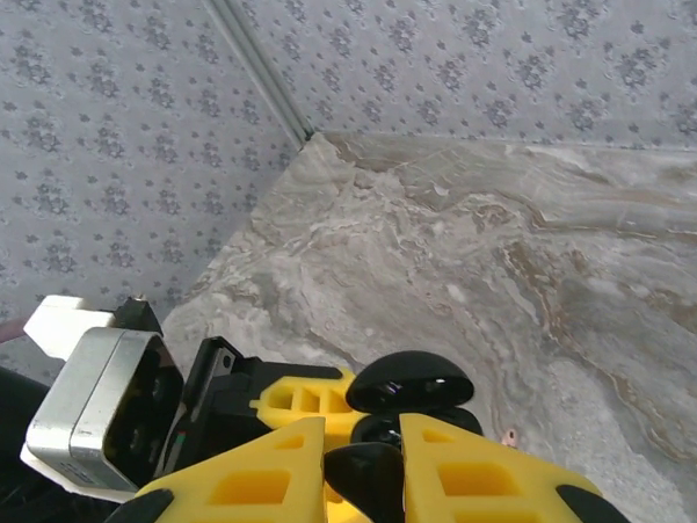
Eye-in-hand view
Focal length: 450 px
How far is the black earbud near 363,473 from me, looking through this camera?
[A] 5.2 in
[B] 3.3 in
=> [B] 3.3 in
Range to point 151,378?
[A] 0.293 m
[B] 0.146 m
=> [B] 0.146 m
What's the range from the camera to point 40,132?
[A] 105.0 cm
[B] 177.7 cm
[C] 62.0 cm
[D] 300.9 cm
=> [C] 62.0 cm
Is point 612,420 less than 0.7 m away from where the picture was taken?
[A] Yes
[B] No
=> [A] Yes
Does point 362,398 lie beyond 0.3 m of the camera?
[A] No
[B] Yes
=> [A] No
